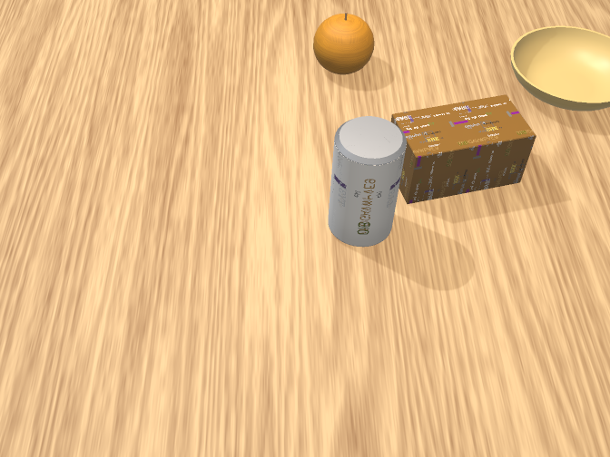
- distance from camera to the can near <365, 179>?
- About 0.688 m from the camera.
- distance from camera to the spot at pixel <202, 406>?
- About 0.640 m from the camera.
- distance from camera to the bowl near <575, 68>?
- About 0.963 m from the camera.
